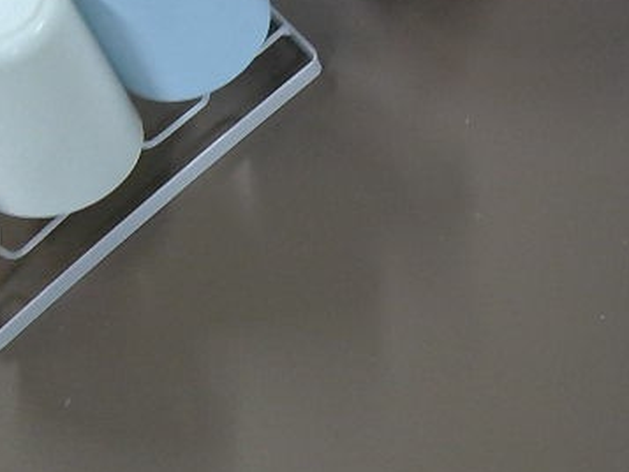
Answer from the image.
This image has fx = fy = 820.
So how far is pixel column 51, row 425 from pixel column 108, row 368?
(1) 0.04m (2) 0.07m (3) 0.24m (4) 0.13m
(1) 0.04m
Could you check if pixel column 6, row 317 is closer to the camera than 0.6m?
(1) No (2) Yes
(2) Yes
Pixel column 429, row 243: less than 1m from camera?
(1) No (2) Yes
(2) Yes
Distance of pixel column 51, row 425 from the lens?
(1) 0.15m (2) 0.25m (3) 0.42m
(3) 0.42m
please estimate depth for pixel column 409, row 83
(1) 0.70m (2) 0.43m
(2) 0.43m
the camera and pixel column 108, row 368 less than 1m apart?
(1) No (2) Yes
(2) Yes
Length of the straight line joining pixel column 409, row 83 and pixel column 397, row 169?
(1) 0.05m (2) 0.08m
(1) 0.05m
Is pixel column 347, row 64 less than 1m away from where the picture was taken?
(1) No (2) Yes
(2) Yes
